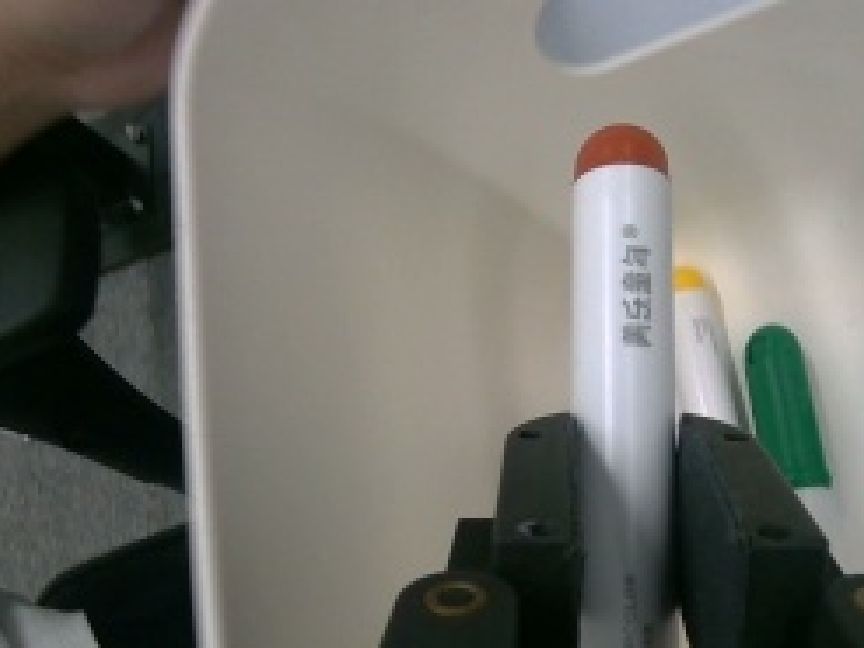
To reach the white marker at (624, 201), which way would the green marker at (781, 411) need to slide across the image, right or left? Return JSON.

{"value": "left"}

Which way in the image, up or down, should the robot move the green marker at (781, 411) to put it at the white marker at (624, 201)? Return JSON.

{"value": "up"}

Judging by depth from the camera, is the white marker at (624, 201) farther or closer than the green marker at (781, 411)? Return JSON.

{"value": "closer"}

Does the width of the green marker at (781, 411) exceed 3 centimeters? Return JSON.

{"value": false}

